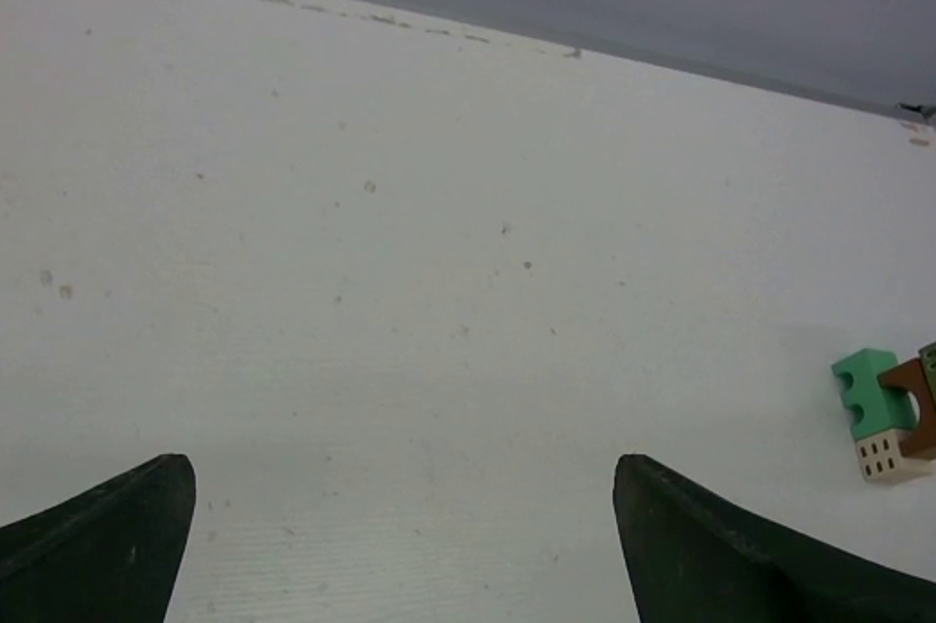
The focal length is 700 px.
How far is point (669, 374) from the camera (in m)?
0.46
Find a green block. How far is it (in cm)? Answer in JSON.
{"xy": [877, 408], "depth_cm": 48.2}
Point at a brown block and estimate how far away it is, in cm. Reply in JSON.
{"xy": [929, 444], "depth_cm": 45.5}
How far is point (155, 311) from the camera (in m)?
0.35
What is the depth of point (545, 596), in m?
0.36
